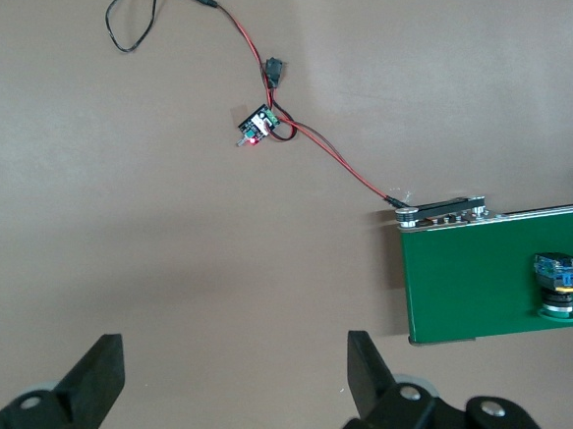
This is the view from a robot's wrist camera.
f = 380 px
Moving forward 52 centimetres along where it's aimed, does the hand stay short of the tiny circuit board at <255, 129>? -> no
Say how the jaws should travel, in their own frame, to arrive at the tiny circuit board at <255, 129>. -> 0.1 centimetres right, 12.5 centimetres up, 37.4 centimetres forward
